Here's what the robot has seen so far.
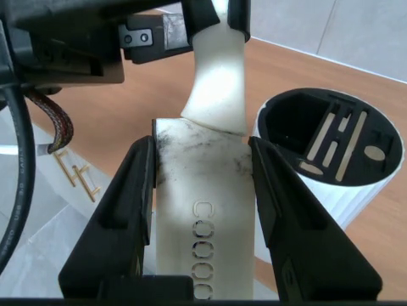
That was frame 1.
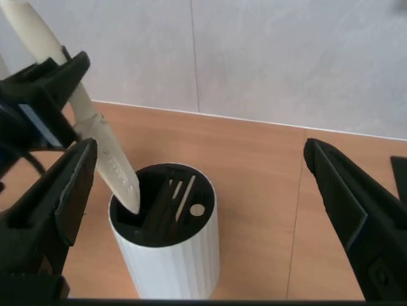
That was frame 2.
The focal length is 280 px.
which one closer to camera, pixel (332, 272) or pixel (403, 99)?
The nearer one is pixel (332, 272).
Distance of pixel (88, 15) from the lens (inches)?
Around 30.3 inches.
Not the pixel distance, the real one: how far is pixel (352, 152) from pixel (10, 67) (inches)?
46.7 inches or so.
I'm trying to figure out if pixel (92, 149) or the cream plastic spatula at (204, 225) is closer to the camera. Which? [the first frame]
I'd say the cream plastic spatula at (204, 225).
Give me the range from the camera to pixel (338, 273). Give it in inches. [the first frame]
Around 2.8 inches.
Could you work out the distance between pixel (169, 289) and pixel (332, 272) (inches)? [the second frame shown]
Looks like 11.5 inches.
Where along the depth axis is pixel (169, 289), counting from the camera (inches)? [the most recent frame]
It's roughly 14.7 inches from the lens.
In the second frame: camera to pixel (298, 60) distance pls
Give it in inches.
It's roughly 27.7 inches from the lens.
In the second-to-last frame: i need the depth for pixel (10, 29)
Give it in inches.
That's 3.8 inches.
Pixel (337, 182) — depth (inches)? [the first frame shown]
Somewhere near 10.2 inches.
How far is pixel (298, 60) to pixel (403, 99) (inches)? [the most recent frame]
They're about 10.6 inches apart.
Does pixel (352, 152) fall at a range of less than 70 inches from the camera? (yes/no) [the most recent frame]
yes
